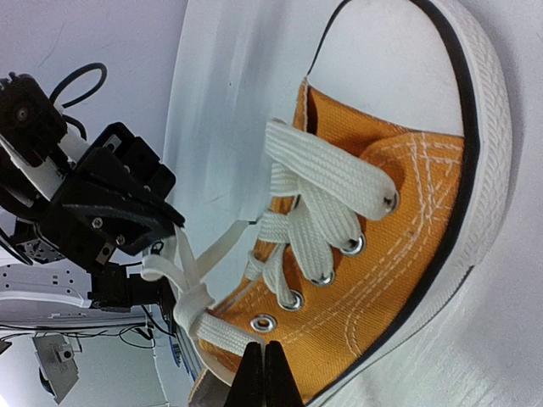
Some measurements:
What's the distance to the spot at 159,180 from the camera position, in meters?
0.213 meters
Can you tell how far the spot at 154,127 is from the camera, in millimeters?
583 millimeters
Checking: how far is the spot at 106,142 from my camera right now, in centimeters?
18.5 centimeters
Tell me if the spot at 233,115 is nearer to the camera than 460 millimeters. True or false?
True
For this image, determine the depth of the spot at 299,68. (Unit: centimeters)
17.5 centimeters
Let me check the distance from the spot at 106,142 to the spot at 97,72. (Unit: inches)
17.3 inches
